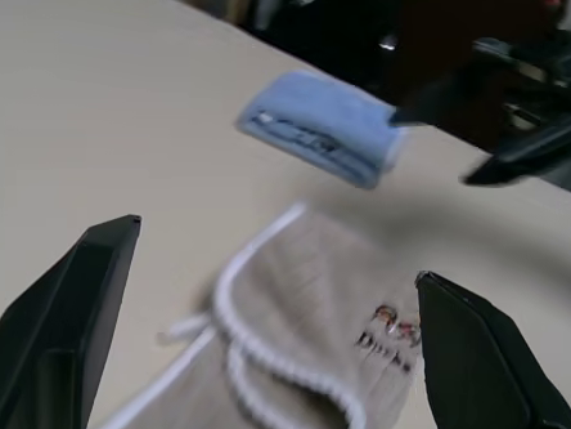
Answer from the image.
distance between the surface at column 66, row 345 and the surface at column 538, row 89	31.5 cm.
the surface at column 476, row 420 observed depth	9.5 cm.
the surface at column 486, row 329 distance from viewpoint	9.9 cm.
